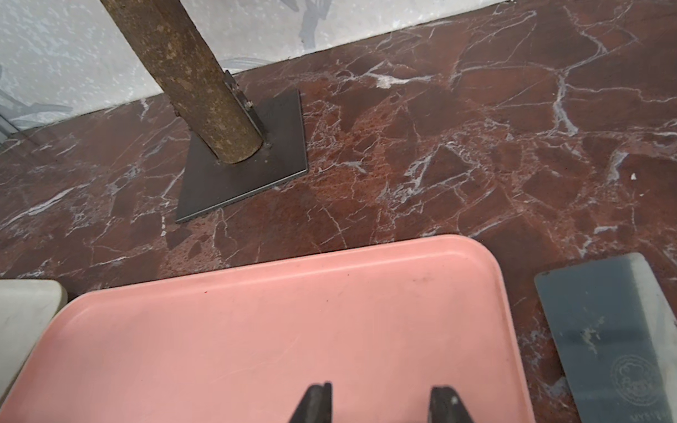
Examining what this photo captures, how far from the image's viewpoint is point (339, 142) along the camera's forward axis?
15.08 inches

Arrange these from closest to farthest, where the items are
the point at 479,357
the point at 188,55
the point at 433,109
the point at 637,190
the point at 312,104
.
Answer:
the point at 479,357 → the point at 637,190 → the point at 188,55 → the point at 433,109 → the point at 312,104

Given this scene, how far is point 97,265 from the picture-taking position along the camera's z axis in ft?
1.34

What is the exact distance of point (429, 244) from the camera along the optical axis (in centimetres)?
26.7

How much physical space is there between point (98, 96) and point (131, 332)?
1.543ft

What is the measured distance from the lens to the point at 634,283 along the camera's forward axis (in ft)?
0.65

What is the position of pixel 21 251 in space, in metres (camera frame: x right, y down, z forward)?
(-0.357, 0.040, 0.471)

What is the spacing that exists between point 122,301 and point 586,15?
0.52m

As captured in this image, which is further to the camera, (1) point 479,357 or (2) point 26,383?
(2) point 26,383

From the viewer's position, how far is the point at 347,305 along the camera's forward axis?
27.3 centimetres

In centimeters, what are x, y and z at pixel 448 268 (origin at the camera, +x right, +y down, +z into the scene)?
(7.9, 3.7, 26.0)

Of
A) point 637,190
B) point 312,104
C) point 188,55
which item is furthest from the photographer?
point 312,104

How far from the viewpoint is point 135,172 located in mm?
485

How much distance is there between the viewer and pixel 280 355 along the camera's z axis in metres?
0.27

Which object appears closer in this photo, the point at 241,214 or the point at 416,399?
the point at 416,399

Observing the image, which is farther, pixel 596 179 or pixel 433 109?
pixel 433 109

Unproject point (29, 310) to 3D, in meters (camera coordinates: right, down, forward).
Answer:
(-0.291, 0.086, 0.397)

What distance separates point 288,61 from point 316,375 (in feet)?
1.31

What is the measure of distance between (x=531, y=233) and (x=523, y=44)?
0.22m

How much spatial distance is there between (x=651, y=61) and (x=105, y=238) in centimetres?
55.9

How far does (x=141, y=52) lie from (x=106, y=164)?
248 mm

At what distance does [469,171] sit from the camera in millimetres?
304

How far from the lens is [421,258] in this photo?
272 mm
